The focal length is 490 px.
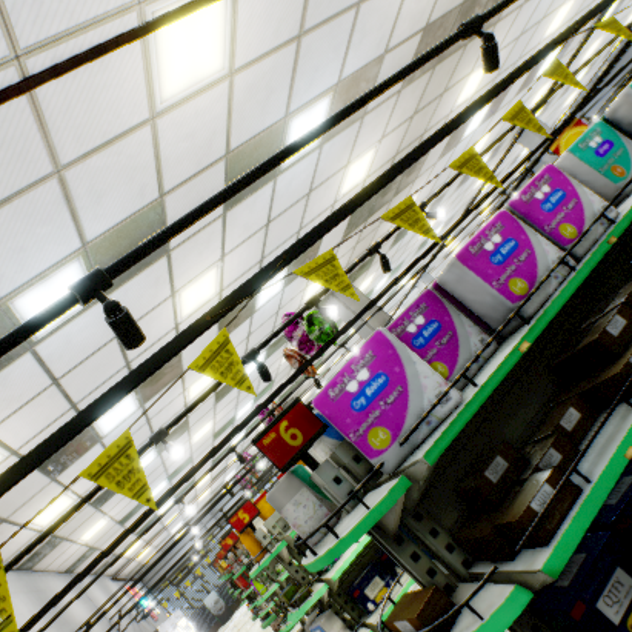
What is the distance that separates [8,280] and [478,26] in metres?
3.85

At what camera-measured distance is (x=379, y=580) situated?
16.8 ft

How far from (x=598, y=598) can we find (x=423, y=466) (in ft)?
3.26

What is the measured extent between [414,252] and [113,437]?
14.5m

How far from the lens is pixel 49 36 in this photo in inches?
114

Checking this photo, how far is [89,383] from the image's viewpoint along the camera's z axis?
19.9ft

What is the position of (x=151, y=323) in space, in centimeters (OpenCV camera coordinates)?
(-219, 12, 633)

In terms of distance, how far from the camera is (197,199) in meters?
5.28

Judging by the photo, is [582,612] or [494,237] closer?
[582,612]

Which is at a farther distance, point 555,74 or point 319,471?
point 555,74

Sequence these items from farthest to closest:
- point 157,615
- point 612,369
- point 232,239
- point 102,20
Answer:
point 157,615 > point 232,239 > point 102,20 > point 612,369

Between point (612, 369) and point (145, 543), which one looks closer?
point (612, 369)

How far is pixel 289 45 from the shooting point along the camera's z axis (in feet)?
15.9

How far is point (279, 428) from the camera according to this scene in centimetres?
246

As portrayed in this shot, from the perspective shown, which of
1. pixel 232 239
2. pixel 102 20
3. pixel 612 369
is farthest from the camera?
pixel 232 239

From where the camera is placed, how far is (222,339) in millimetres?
1945

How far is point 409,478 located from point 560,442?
78 cm

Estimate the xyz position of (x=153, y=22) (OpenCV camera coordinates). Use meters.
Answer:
(-0.79, -1.38, 2.40)

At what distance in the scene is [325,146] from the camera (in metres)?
6.93

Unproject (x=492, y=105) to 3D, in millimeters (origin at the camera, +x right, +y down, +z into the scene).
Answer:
(4184, -5014, 12901)

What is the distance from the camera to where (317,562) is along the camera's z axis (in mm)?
2121

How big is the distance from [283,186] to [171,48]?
3.10 metres

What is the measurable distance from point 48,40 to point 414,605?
3615 millimetres
